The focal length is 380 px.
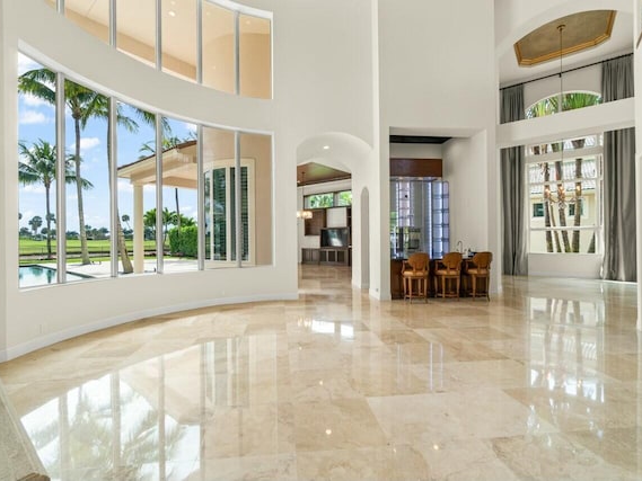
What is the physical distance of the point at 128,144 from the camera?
622 centimetres

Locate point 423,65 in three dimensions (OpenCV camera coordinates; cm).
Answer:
(216, -369, 808)

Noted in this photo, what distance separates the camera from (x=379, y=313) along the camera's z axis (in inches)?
265

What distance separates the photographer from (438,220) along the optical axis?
379 inches

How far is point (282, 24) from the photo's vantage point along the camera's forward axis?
796 cm

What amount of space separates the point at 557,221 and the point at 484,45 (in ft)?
22.9

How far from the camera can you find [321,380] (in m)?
3.59

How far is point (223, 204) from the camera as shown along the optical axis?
7.78 metres

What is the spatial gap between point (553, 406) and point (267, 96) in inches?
285

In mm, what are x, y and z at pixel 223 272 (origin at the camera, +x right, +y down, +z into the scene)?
(-1941, 631, 7594)

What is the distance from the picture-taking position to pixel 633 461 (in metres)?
2.28

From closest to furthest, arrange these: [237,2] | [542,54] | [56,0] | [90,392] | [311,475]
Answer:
[311,475] < [90,392] < [56,0] < [237,2] < [542,54]

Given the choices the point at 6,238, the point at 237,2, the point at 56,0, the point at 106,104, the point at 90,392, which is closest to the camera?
the point at 90,392

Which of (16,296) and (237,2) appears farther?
(237,2)

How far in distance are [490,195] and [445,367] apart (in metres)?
5.48

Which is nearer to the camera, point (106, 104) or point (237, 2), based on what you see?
point (106, 104)

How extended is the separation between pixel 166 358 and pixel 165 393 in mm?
1038

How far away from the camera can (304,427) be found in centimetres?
270

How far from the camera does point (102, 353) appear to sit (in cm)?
442

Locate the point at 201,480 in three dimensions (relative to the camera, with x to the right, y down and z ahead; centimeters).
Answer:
(-66, 133, 210)

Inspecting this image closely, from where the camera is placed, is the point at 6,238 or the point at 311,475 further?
the point at 6,238

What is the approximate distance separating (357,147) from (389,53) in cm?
206

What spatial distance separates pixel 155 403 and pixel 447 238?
8110 millimetres
